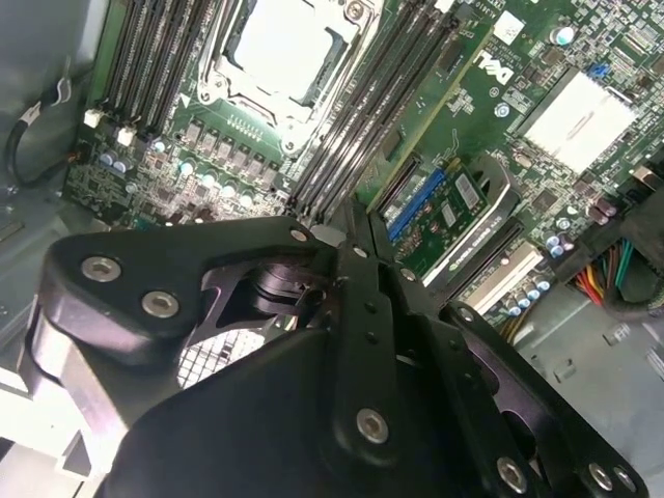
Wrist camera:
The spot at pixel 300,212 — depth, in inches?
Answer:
Maybe 10.5in.
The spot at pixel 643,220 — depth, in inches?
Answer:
Maybe 8.8in.
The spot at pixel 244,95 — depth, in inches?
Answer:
Maybe 9.2in.
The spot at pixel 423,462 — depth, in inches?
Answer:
Maybe 2.8in.
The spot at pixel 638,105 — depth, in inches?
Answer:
Maybe 8.8in.
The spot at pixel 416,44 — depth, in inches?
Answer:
Maybe 8.5in.
